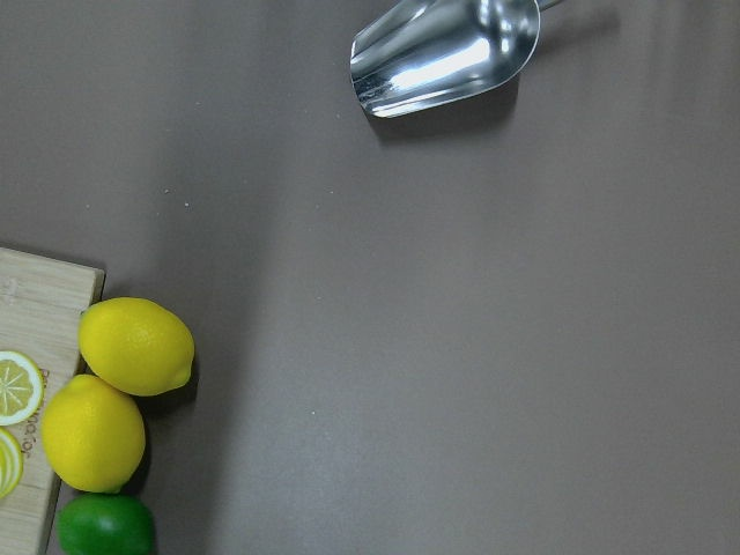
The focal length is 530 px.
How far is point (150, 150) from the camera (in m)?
0.437
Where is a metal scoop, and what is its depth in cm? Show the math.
Location: (433, 52)
Endpoints: (350, 58), (528, 58)
Apparent span = 528 − 350 = 178 px
Real span ≈ 13.7 cm
Distance from the camera = focal length × real span ÷ apparent span = 530 × 13.7 ÷ 178 = 40.8 cm
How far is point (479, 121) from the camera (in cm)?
44.3
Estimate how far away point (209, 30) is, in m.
0.439
